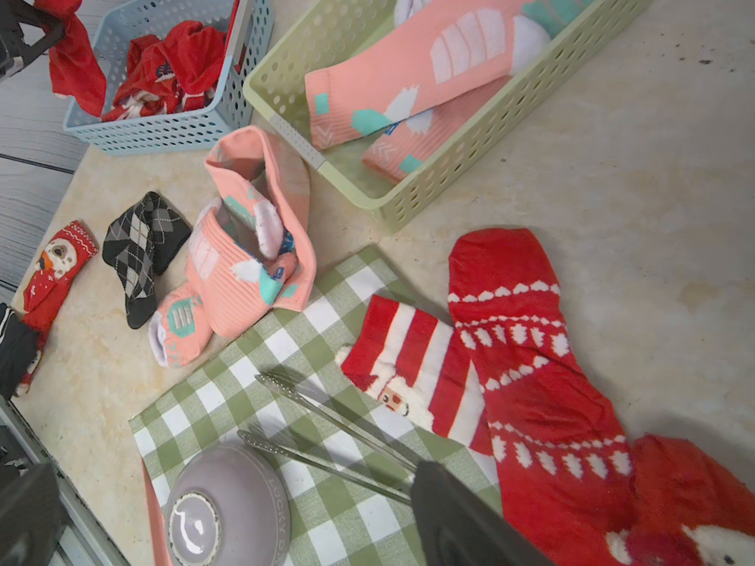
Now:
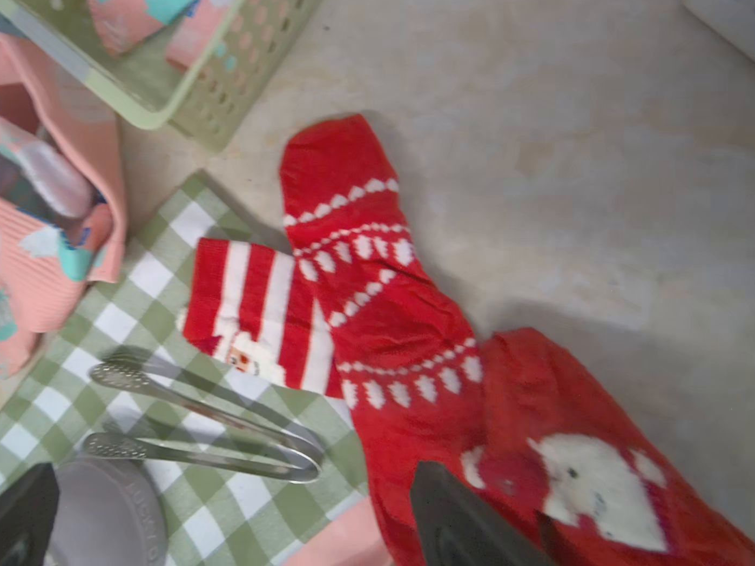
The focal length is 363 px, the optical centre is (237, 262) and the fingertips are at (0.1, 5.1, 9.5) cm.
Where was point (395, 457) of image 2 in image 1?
[536, 517]
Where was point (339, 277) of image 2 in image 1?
[496, 352]
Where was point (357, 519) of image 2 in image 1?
out of view
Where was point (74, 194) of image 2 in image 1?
[275, 241]
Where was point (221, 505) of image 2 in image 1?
[348, 523]
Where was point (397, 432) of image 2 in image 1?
[541, 495]
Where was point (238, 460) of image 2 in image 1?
[373, 486]
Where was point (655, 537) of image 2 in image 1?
out of view
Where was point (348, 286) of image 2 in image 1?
[503, 362]
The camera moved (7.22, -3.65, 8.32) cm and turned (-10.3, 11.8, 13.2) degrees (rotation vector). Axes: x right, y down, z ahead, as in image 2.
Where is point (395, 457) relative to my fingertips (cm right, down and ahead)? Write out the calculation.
In image 1: (536, 517)
Lens distortion: small
With the camera's turn undone = (536, 517) rotated by (10.3, -11.8, -13.2) degrees = (442, 355)
Disparity in y = 355 - 457 = -102 px
Pixels from centre = 355 - 262 = 93 px
Depth = (focal length * move down - pixels from centre * move ahead) / disparity = (363 * (-3.65) - 93 * 8.32) / (-102) = (-1324.95 - 773.76) / (-102) = -2098.71 / (-102) = 20.6 cm
Right of the camera: about 8.9 cm
Down from the camera: about 10.2 cm
From the fingertips = (right, down, depth) - fingertips = (8.9, 10.2, 20.6) - (0.1, 5.1, 9.5) = (8.8, 5.1, 11.1) cm
Would closing now pinch that exact spot? no
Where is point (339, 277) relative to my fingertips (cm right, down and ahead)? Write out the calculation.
In image 1: (496, 352)
Lens distortion: small
With the camera's turn undone = (496, 352) rotated by (10.3, -11.8, -13.2) degrees = (399, 234)
Disparity in x = 399 - 339 = 60 px
Pixels from centre = 399 - 237 = 162 px
Depth = (focal length * move right - pixels from centre * move ahead) / disparity = (363 * 7.22 - 162 * 8.32) / 60 = (2620.86 - 1347.84) / 60 = 1273.02 / 60 = 21.2 cm
Right of the camera = (x - centre x) * depth / focal length = (339 - 237) * 21.2 / 363 = 6.0 cm
Down from the camera = (y - centre y) * depth / focal length = (277 - 262) * 21.2 / 363 = 0.9 cm
From the fingertips = (right, down, depth) - fingertips = (6.0, 0.9, 21.2) - (0.1, 5.1, 9.5) = (5.9, -4.2, 11.7) cm
Would closing now pinch that exact spot? no
